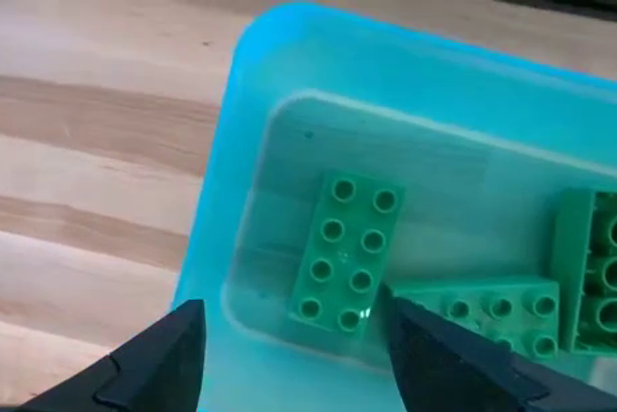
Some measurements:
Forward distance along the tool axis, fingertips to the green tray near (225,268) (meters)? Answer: The approach-axis offset between the TCP and the green tray near (225,268) is 0.087 metres.
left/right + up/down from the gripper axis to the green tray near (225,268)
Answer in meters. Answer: In the gripper frame, pointing the fingers straight at the green tray near (225,268) calls for a shift of 0.026 metres to the left and 0.026 metres down.
